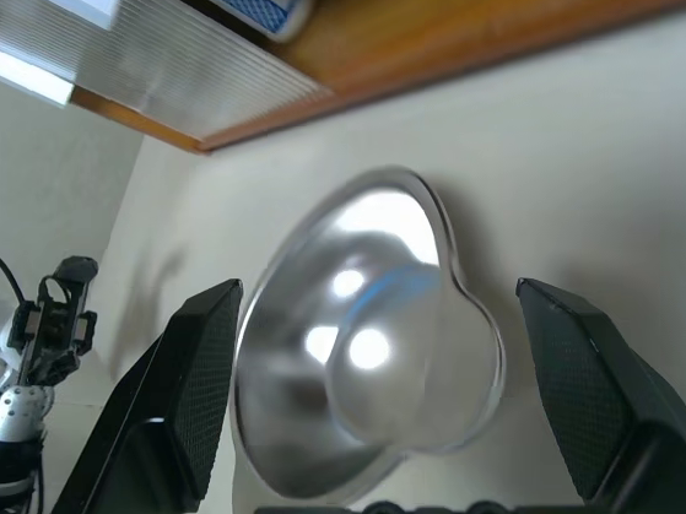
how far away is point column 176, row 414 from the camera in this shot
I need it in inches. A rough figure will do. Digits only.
3
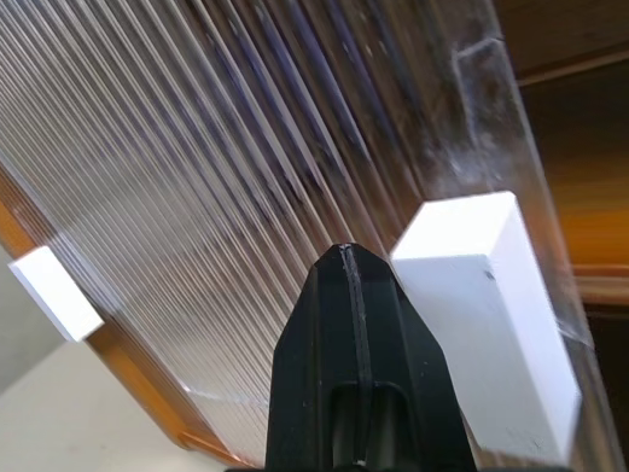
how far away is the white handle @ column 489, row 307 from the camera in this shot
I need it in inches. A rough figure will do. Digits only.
3
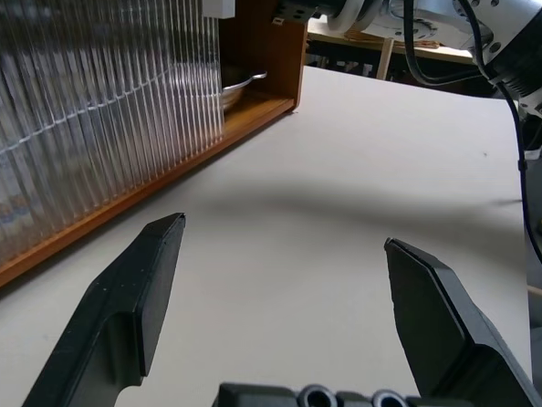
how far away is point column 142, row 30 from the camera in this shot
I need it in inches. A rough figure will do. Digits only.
10
